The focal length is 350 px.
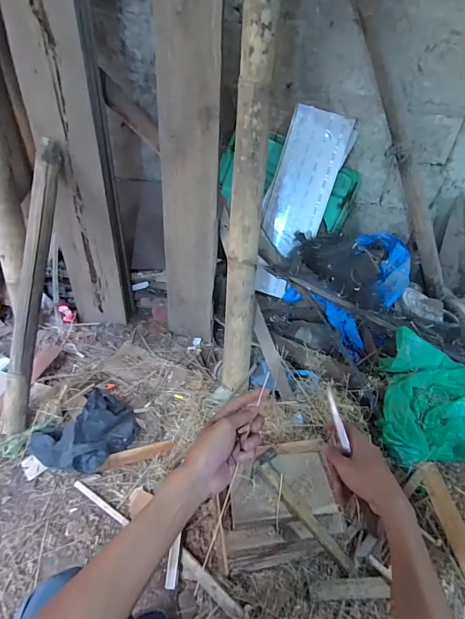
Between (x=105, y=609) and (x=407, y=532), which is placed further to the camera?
(x=407, y=532)

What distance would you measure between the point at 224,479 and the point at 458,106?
142.4 cm

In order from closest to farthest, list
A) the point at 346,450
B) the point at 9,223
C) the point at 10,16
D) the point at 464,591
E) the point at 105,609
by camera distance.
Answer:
the point at 105,609
the point at 346,450
the point at 464,591
the point at 10,16
the point at 9,223

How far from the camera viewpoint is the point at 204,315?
1254 mm

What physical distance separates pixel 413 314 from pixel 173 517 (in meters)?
1.192

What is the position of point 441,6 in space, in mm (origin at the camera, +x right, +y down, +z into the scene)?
(635, -920, 1010)

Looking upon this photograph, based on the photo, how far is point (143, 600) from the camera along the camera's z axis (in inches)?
30.76

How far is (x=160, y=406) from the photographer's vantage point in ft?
3.604

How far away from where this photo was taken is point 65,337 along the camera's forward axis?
1.295 m

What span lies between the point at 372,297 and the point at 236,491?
0.715 m

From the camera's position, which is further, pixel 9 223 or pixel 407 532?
pixel 9 223

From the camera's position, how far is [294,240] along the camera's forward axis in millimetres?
1296

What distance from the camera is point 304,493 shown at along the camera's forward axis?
2.341ft

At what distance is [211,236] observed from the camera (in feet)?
3.619

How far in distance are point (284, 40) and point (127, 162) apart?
2.295 feet

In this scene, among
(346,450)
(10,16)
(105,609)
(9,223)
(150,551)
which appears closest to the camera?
(105,609)

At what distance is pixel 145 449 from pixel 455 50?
154.0 centimetres

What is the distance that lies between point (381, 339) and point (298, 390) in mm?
333

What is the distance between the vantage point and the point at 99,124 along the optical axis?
102.1cm

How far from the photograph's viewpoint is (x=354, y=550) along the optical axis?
2.612 ft

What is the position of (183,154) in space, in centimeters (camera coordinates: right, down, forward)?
(-13.2, -43.3, 98.3)

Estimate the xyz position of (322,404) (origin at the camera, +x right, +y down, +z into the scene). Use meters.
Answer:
(0.260, 0.270, 0.997)

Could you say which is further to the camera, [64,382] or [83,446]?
[64,382]
